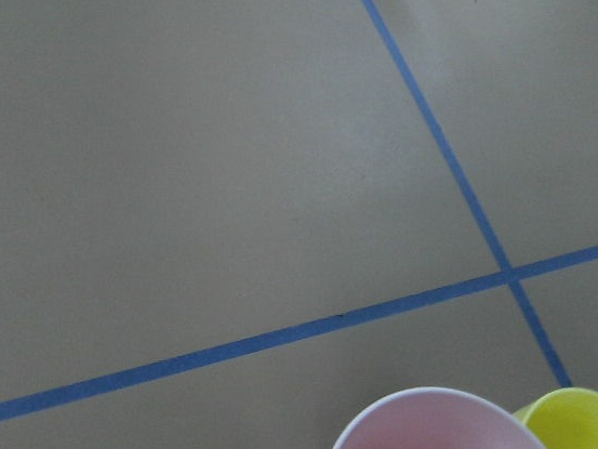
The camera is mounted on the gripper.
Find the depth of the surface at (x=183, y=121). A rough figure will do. Around 39 cm.
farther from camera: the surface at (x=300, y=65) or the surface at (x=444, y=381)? The surface at (x=300, y=65).
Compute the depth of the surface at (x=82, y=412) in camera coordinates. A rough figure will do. Around 27 cm.
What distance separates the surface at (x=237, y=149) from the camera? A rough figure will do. Around 38 cm.
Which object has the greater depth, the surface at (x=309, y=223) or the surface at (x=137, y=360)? The surface at (x=309, y=223).
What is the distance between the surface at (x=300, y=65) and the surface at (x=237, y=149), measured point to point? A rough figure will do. Around 11 cm.
